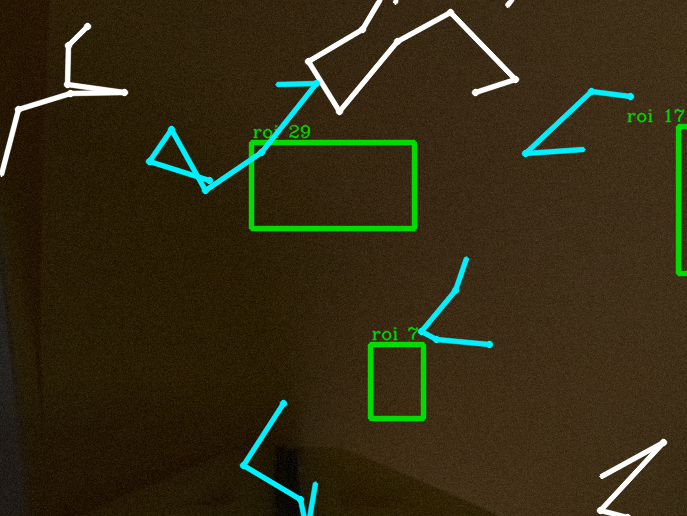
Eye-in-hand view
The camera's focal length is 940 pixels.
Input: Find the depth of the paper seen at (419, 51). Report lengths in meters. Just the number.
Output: 0.089
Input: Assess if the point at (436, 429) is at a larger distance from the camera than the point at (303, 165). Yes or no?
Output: yes
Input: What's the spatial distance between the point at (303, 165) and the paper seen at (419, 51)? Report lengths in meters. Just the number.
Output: 0.016
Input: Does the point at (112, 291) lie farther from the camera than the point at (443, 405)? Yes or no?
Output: no
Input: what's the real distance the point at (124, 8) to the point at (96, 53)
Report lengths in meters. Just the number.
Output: 0.004
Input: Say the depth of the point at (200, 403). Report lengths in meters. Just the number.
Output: 0.088
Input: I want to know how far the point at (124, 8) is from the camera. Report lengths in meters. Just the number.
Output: 0.075
